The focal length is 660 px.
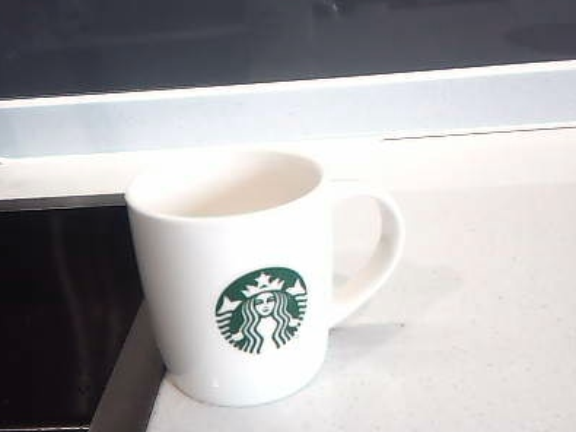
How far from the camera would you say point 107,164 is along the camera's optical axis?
58.4 cm

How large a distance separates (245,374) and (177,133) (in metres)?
0.37

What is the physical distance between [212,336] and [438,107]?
0.39 metres

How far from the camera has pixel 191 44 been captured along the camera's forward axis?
1.941 feet

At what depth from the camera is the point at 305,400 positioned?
281 millimetres

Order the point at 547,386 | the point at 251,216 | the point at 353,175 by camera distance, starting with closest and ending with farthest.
the point at 251,216 < the point at 547,386 < the point at 353,175

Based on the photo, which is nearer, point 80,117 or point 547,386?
point 547,386

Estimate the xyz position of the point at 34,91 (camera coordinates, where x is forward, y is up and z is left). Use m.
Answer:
(0.608, 0.116, 0.235)

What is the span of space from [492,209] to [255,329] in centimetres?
24.4

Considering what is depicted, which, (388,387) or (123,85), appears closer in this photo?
(388,387)

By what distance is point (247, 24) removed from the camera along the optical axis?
584mm

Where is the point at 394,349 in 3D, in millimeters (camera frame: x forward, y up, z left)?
(311, -62, -50)

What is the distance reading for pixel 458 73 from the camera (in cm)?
58.4

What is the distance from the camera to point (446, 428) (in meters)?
0.26

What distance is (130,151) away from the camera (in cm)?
61.0

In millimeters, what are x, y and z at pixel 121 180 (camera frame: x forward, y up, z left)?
(546, 30, 138)

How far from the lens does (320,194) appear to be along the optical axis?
25.9cm

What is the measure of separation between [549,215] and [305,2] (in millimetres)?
279

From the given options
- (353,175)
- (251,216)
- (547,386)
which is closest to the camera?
(251,216)

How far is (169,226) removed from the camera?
245 mm

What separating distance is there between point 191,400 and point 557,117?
1.454ft

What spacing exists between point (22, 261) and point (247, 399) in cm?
28.5

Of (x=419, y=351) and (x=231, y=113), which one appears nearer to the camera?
(x=419, y=351)
